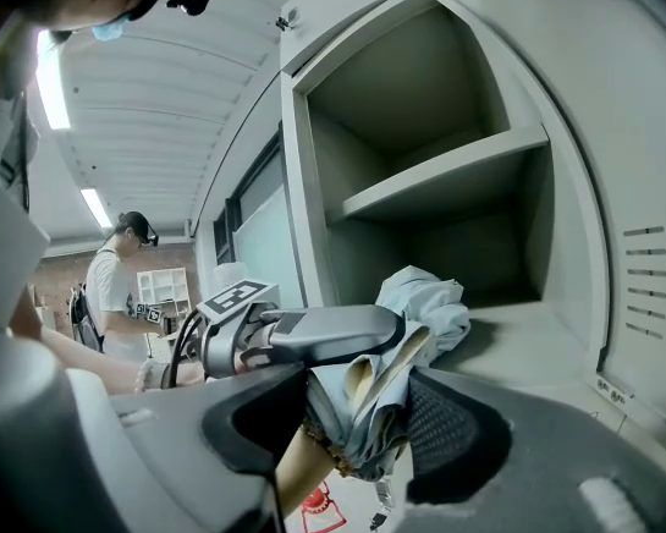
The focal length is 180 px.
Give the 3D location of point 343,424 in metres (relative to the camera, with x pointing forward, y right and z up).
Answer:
(0.069, 0.004, -0.073)

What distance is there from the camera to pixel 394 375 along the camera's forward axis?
7.6 cm

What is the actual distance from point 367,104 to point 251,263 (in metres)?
2.343

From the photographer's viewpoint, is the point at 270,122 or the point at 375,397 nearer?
the point at 375,397

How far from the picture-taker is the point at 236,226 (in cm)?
278.3

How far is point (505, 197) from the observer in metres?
0.268

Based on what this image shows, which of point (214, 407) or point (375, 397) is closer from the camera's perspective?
point (214, 407)

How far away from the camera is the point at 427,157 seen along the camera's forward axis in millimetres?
455

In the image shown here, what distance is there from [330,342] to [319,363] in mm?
15

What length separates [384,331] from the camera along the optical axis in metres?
0.091

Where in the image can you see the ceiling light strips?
(50,82)

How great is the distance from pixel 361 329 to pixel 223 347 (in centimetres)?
9.6

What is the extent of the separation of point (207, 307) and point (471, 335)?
0.307m

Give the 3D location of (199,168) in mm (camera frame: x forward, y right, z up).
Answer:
(2240, -1932, 1419)

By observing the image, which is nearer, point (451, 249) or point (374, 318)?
point (374, 318)

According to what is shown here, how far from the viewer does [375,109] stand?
0.309 metres

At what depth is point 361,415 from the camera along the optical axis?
0.226ft

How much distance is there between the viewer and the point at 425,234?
1.611 ft
